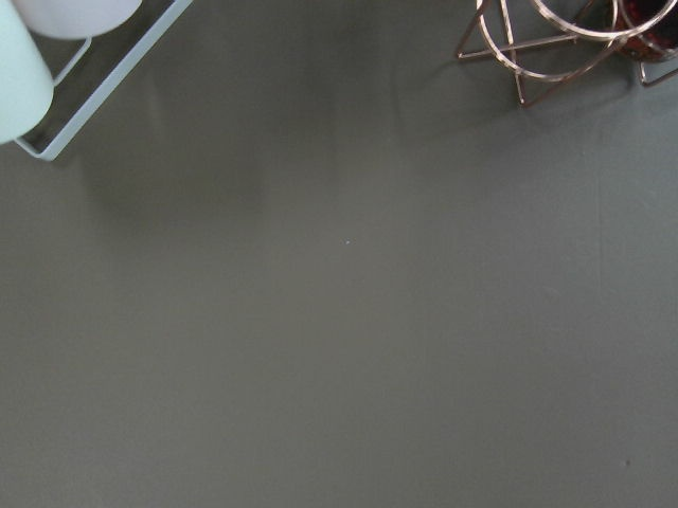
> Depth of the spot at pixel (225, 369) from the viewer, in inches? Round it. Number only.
14
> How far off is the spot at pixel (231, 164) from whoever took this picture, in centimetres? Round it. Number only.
35
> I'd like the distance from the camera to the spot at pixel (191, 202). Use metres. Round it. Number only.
0.35
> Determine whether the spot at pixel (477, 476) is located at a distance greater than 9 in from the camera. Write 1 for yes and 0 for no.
1
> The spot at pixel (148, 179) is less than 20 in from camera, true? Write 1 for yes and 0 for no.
1
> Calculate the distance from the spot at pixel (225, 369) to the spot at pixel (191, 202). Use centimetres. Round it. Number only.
12
